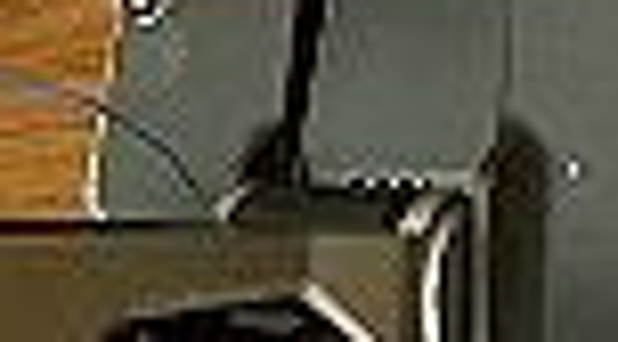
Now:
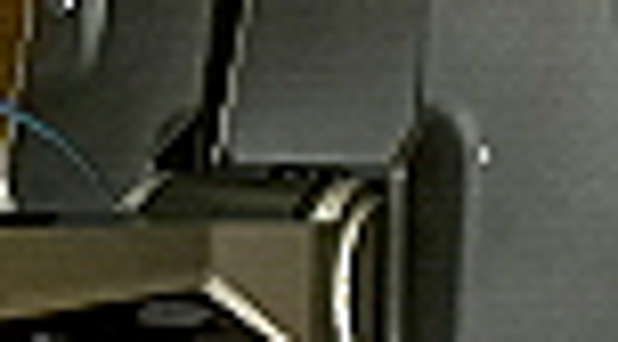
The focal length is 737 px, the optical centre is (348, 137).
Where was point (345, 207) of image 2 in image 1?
[434, 216]
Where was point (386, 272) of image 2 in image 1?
[472, 286]
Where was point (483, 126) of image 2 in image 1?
[570, 142]
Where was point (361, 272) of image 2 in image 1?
[450, 284]
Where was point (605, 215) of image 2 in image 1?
out of view
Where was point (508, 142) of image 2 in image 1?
[596, 158]
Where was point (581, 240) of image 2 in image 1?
out of view
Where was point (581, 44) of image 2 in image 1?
out of view
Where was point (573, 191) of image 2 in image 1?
out of view
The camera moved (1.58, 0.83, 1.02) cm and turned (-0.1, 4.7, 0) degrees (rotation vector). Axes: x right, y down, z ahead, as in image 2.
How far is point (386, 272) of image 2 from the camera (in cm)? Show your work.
In image 1: (472, 286)
Lens distortion: small
Without the rotation = (472, 286) rotated by (0.1, -4.7, 0) degrees = (411, 283)
Disparity in x = 411 − 386 = 25 px
Pixels from centre = 411 − 348 = 63 px
Depth = (focal length × move right − pixels from centre × move ahead) / disparity = (737 × 1.58 − 63 × 1.02) / 25 = (1164.46 − 64.26) / 25 = 1100.2 / 25 = 44.0 cm
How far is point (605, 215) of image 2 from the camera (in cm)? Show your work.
In image 1: out of view, so can't triangulate
Estimated depth ≈ 43.1 cm
